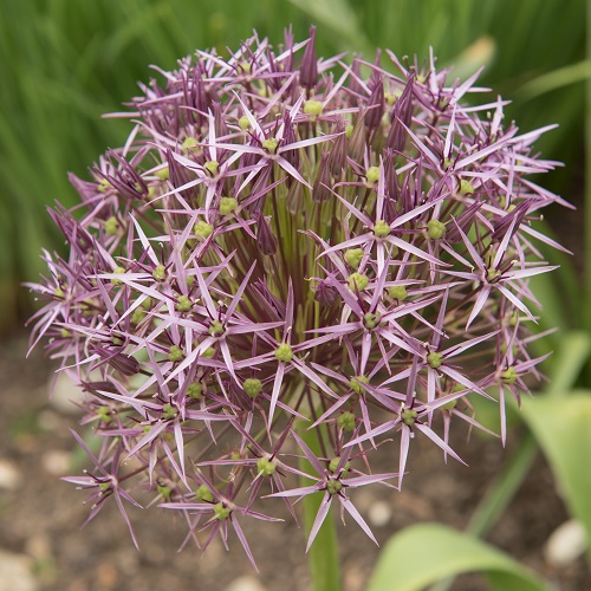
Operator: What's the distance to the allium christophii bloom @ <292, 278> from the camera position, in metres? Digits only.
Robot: 0.417
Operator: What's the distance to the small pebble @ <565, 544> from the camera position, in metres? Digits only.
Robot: 0.645
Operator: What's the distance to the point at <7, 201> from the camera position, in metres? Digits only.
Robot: 0.858
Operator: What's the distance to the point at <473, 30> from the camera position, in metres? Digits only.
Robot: 0.757
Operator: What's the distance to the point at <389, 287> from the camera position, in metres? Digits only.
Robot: 0.389
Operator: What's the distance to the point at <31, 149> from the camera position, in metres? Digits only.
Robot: 0.795
